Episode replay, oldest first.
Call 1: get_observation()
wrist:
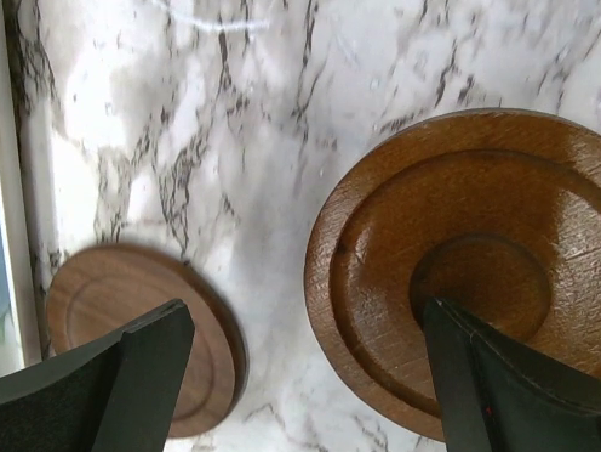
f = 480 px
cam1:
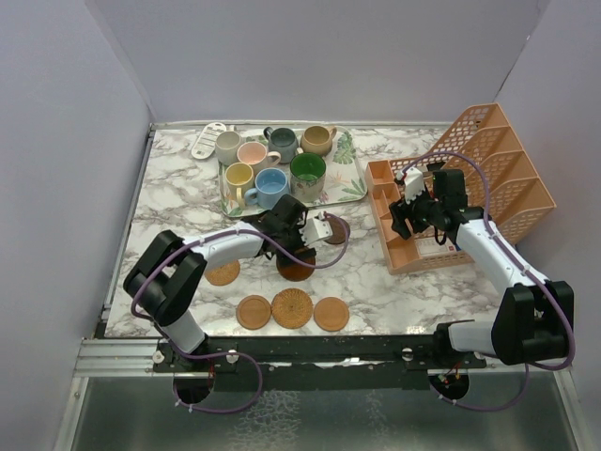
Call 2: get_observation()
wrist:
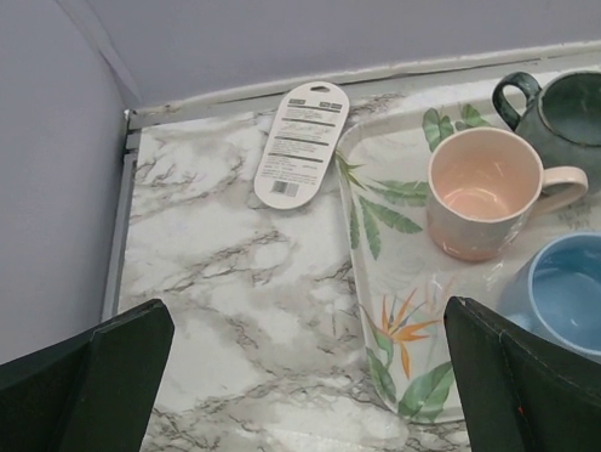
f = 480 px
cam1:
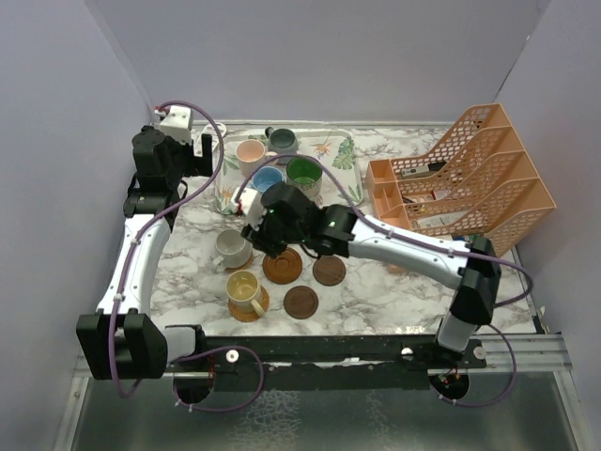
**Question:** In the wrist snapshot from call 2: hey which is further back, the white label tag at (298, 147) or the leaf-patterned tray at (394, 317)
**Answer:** The white label tag.

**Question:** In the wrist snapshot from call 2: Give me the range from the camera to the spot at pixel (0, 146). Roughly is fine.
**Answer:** Approx. 16 inches.

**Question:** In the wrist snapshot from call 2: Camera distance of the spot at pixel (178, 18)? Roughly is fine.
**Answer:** Approx. 20 inches.

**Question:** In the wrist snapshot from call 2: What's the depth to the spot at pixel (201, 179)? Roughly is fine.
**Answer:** Approx. 21 inches.

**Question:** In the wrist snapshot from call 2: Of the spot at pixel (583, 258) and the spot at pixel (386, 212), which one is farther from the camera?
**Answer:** The spot at pixel (386, 212).

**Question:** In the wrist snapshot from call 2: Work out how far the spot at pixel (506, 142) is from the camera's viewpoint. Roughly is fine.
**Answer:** Approx. 15 inches.

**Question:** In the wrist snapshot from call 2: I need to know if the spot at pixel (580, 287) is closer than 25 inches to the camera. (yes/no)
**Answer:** Yes.

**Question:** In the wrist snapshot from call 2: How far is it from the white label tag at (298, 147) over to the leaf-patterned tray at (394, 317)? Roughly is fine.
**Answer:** Approx. 8 inches.

